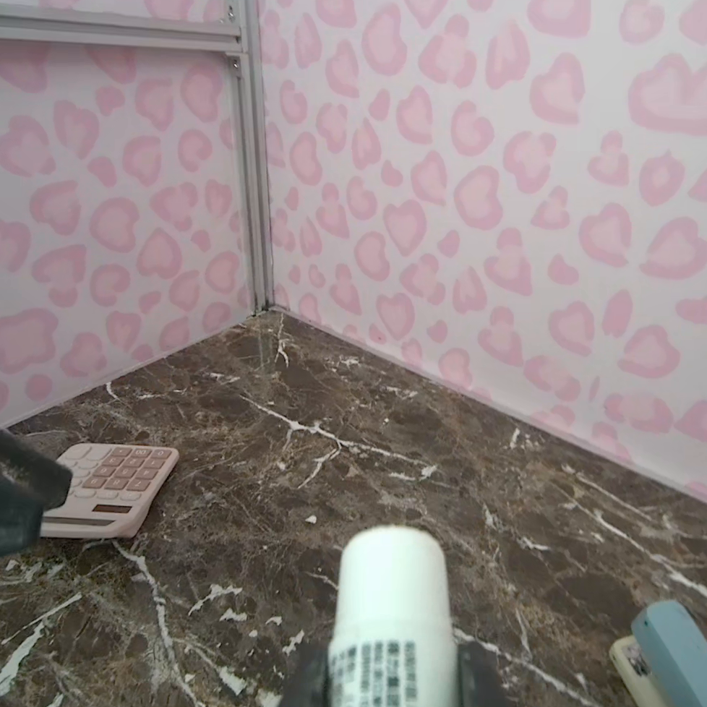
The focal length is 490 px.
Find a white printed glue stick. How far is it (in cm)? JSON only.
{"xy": [394, 665], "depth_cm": 8.1}
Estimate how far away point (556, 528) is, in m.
0.493
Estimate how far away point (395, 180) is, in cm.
67.9
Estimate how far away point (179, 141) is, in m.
0.716
